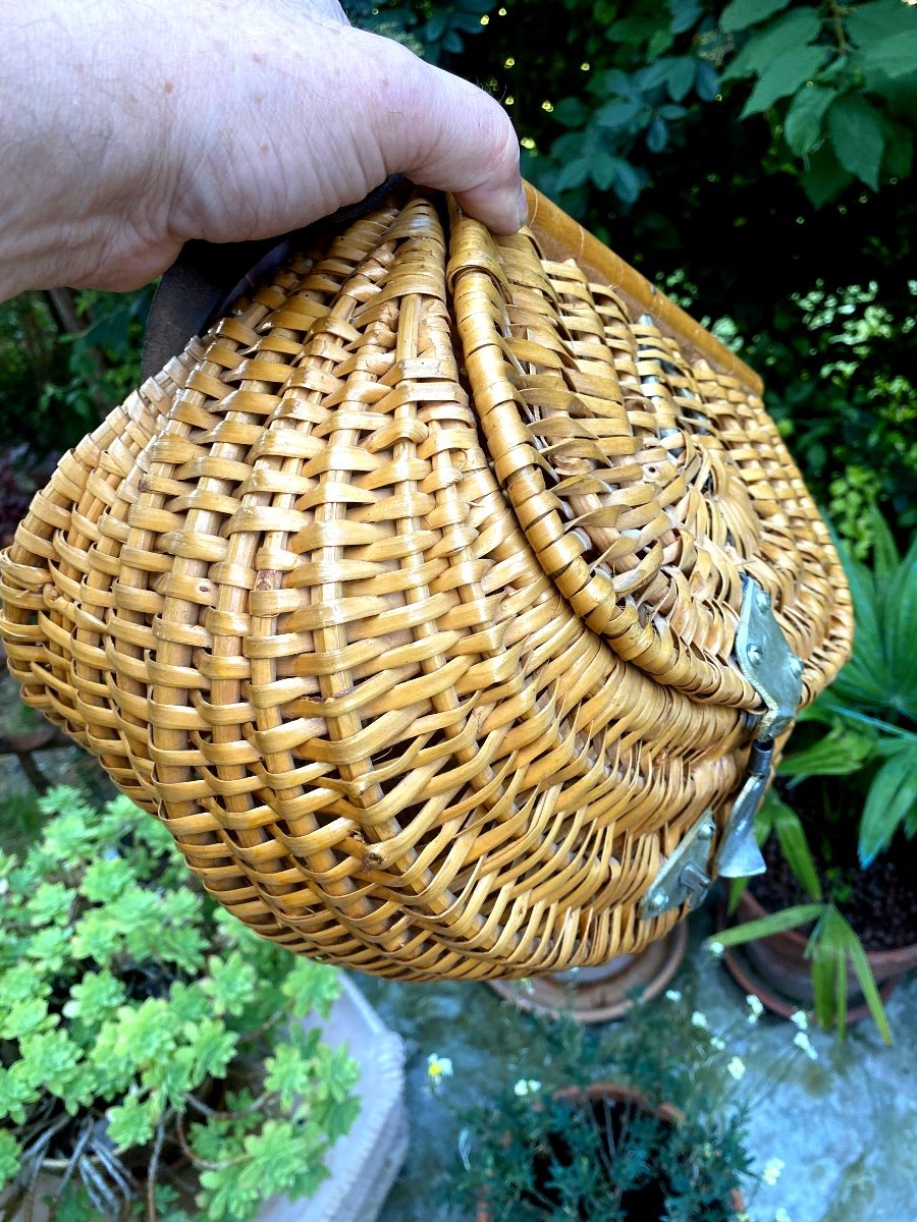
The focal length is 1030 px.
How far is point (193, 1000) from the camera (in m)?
0.638
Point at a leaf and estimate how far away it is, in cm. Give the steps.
Location: (837, 961)
Opposite edges: (825, 912), (885, 1043)
Size in the image = sqrt((885 - 825)**2 + (1043 - 912)**2) = 144 px
Physical size ~ 11.6 cm
Distance from the camera = focal length * physical size / size in the image = 1030 * 11.6 / 144 = 83.0 cm
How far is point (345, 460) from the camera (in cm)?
37.5
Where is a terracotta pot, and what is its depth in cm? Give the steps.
Location: (600, 983)
Opposite edges: (502, 997), (684, 955)
Size in the image = sqrt((684 - 502)**2 + (997 - 955)**2) = 187 px
Physical size ~ 17.0 cm
Distance from the camera = focal length * physical size / size in the image = 1030 * 17.0 / 187 = 93.6 cm
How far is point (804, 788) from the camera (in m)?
1.049
